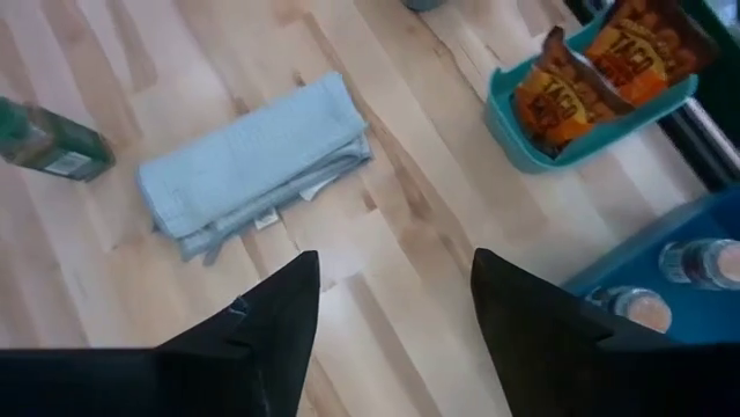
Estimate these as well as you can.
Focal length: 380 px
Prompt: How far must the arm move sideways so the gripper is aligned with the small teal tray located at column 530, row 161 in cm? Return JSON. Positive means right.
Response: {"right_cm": 12.3}

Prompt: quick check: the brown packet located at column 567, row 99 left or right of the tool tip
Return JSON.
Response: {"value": "right"}

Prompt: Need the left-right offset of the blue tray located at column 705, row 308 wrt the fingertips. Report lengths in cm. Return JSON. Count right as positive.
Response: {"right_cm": 28.5}

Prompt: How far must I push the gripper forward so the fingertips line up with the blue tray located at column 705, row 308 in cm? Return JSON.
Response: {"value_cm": 17.9}

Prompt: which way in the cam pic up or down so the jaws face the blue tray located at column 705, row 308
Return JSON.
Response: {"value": "down"}

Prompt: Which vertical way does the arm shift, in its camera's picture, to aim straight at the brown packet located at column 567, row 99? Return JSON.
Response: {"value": "up"}

